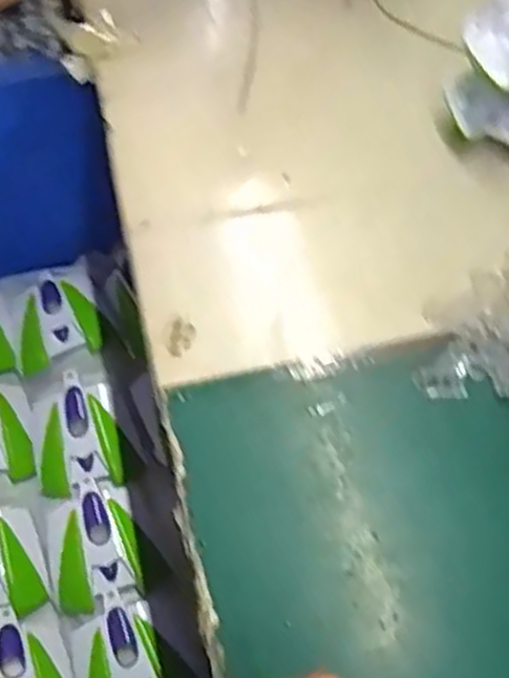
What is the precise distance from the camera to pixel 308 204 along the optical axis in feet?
1.611

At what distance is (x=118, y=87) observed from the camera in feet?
1.774

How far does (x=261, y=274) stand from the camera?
46.9 cm

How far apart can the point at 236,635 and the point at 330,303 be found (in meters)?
0.192

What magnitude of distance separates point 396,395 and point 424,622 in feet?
0.396

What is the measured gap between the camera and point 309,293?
1.516 feet

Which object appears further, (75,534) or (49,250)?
(49,250)

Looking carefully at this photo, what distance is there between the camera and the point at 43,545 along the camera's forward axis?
0.647m

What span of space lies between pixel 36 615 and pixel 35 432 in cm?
16.2

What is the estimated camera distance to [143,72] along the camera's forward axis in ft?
1.796

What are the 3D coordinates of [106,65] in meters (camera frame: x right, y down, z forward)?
(-0.097, -0.178, 0.548)

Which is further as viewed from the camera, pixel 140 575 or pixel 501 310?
pixel 140 575

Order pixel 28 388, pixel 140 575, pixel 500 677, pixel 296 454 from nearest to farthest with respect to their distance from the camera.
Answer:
1. pixel 500 677
2. pixel 296 454
3. pixel 140 575
4. pixel 28 388

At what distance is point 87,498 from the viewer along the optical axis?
64.9 centimetres

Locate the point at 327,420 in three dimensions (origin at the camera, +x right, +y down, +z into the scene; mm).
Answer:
(39, 44, 421)

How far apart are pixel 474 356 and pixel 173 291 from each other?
17.2 cm

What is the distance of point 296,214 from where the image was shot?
487 millimetres

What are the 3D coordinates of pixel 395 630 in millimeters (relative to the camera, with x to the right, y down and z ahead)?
(68, 140, 368)

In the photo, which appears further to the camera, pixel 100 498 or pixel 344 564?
pixel 100 498

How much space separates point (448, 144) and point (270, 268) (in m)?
0.142

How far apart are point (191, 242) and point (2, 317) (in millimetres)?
333

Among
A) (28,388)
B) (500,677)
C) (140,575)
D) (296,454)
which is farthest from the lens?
(28,388)

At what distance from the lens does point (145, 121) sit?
52.6cm
